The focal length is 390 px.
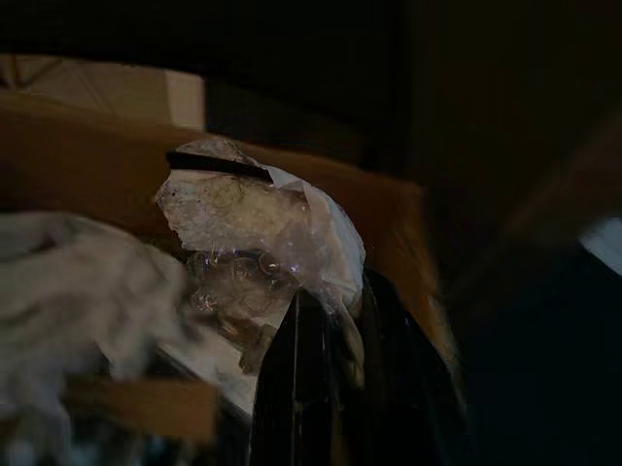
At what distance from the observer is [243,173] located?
0.11 meters

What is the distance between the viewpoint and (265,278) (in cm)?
10.8

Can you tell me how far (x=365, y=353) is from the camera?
7.9 centimetres

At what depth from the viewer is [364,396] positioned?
0.243ft

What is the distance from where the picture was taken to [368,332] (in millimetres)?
81

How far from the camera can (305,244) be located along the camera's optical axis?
9.8 centimetres

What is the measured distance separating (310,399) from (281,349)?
12 mm

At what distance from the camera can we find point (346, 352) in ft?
0.27

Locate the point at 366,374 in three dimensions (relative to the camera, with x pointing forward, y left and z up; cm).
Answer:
(7.6, -1.1, -2.8)

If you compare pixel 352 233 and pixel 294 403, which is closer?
pixel 294 403

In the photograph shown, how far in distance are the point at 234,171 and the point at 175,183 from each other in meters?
0.02

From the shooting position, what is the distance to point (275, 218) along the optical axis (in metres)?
0.10

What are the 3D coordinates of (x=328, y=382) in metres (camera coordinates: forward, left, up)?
(0.070, -0.003, -0.027)

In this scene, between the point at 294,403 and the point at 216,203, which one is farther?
the point at 216,203

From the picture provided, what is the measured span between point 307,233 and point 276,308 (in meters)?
0.03

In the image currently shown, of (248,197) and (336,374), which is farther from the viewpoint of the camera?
(248,197)

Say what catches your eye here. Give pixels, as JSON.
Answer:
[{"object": "crinkled clear plastic wrapper", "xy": [258, 233]}]
